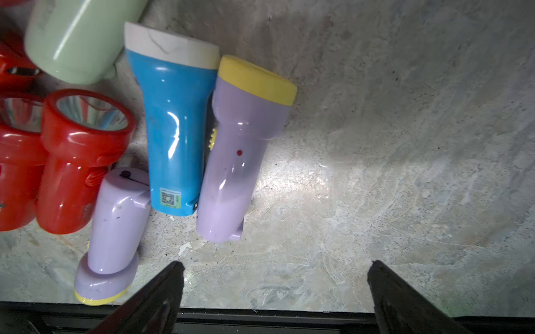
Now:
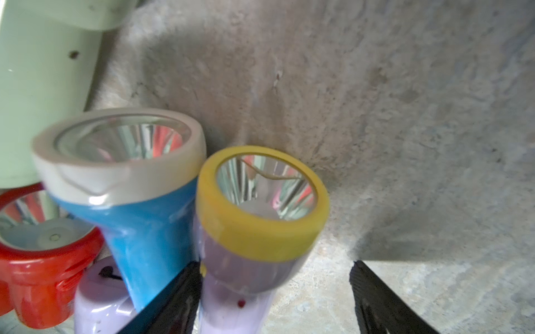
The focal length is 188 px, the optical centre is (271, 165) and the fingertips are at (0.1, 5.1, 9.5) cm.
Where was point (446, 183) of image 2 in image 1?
[370, 95]
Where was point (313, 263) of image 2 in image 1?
[288, 166]
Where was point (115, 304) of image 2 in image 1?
[134, 194]
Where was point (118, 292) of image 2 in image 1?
[137, 187]
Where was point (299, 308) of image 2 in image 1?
[277, 211]
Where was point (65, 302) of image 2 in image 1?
[84, 202]
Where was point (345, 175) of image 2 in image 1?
[310, 91]
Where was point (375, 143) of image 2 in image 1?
[328, 67]
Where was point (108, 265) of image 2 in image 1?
[126, 170]
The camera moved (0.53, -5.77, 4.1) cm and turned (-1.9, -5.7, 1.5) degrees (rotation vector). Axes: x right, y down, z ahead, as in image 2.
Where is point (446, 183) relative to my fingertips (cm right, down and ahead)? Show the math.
In image 1: (370, 95)
Lens distortion: small, but non-square pixels can throw off triangulation
Depth ≈ 7.9 cm
Right of the camera = (x − centre x) × depth ÷ focal length = (446 − 271) × 7.9 ÷ 188 = 7.4 cm
Down from the camera = (y − centre y) × depth ÷ focal length = (183 − 165) × 7.9 ÷ 188 = 0.8 cm
Offset = (right, down, depth) − fingertips = (7.4, 0.8, 7.9) − (0.1, 5.1, 9.5) = (7.3, -4.3, -1.6) cm
If I closed now, would that point be between the fingertips? no
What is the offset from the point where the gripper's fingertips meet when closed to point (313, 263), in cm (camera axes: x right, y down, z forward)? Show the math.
In image 1: (288, 166)
Lens distortion: small
Without the rotation = (288, 166) rotated by (1.9, 5.7, -1.5) degrees = (307, 159)
Disparity in y = 159 − 263 = -104 px
Pixels from centre = 159 − 165 = -6 px
Depth = (focal length × move down − pixels from centre × move ahead) ÷ disparity = (188 × (-5.77) − (-6) × 4.1) ÷ (-104) = (-1084.76 − (-24.6)) ÷ (-104) = -1060.16 ÷ (-104) = 10.2 cm
Right of the camera ≈ 2.3 cm
Down from the camera ≈ 5.0 cm
Offset = (right, down, depth) − fingertips = (2.3, 5.0, 10.2) − (0.1, 5.1, 9.5) = (2.2, -0.1, 0.7) cm
If I closed now, would that point be between the fingertips? maybe
